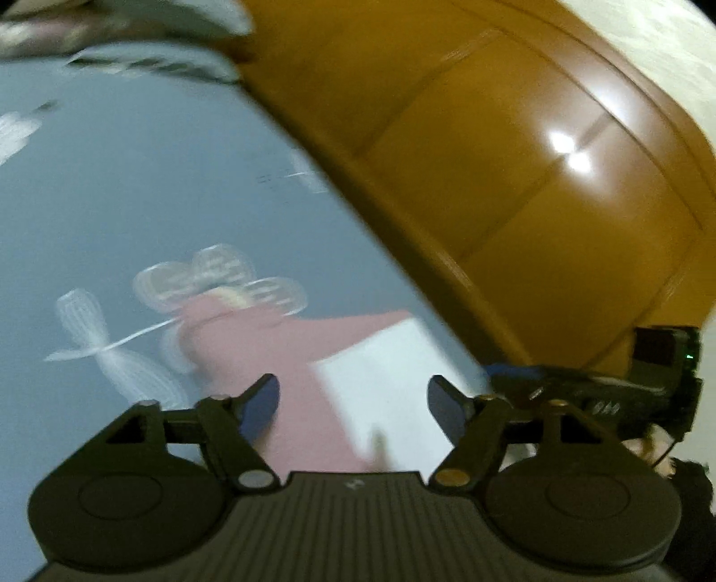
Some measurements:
From the viewpoint of this photo, the spot at (250, 401) is 111 mm away.
The spot at (165, 416) is at a depth of 84 mm.
The distance between the lens and the spot at (307, 241) is 421 mm.
Of the spot at (409, 439) and the spot at (306, 230), the camera is closer to the spot at (409, 439).
